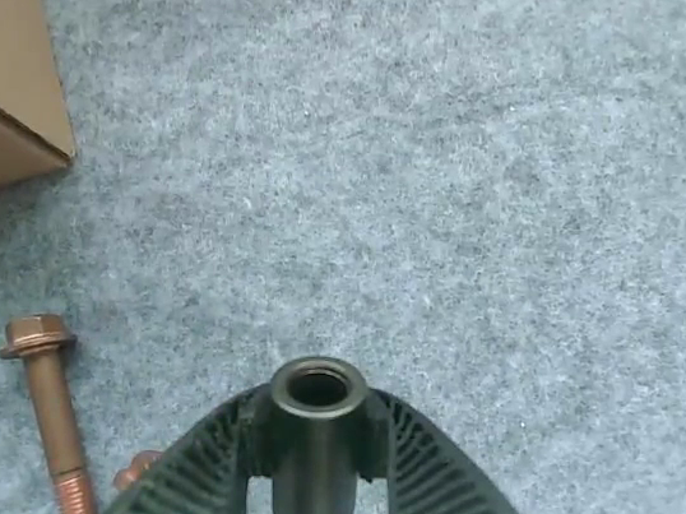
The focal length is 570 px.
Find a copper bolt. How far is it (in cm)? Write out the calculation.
Pixel: (37, 337)
Edges: (26, 318), (95, 502)
Size in pixels = sqrt((95 - 26)^2 + (502 - 318)^2) = 197 px
Physical size ≈ 5.6 cm
Distance from the camera = focal length * physical size / size in pixels = 570 * 5.6 / 197 = 16.2 cm
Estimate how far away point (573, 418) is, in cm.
16.4
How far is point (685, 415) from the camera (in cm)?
16.2
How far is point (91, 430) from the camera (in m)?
0.171
